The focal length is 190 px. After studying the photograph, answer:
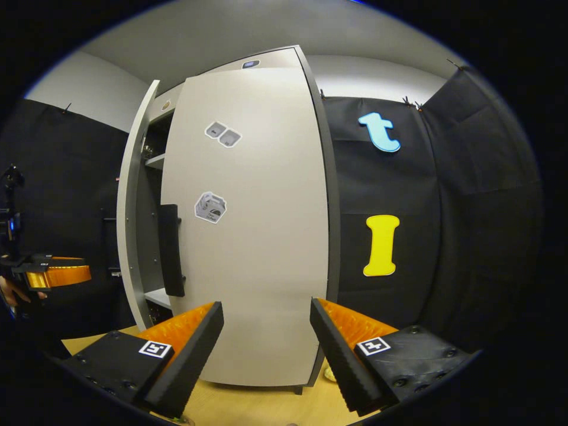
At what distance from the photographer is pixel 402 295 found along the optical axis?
731 millimetres

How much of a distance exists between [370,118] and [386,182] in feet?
1.393

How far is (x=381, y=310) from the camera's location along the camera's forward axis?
74.6 centimetres

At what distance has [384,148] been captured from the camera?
805 millimetres

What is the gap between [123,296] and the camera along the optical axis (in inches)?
25.29

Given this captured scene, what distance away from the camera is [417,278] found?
720 mm

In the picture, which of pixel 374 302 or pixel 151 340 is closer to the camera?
pixel 151 340

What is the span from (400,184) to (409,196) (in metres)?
0.078

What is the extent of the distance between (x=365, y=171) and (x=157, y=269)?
3.089 feet

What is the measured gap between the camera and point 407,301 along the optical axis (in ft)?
2.368

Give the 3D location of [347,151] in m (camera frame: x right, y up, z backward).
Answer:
(0.310, 0.333, -0.840)

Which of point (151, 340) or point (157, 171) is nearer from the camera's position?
point (151, 340)

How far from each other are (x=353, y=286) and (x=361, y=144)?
76.8cm

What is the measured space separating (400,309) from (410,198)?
63.2 cm

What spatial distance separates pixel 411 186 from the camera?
0.760 metres

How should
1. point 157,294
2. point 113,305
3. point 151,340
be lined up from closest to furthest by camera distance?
1. point 151,340
2. point 157,294
3. point 113,305

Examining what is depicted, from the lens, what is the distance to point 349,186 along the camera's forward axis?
2.699 feet

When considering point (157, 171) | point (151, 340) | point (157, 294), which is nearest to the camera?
point (151, 340)

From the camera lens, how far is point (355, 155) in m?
0.831

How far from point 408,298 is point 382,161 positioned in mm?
783

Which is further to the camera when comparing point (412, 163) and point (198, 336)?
point (412, 163)

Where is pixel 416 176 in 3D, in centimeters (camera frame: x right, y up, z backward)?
(65.7, 20.4, -75.6)

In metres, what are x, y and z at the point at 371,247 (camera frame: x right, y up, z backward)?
(0.398, -0.170, -0.783)
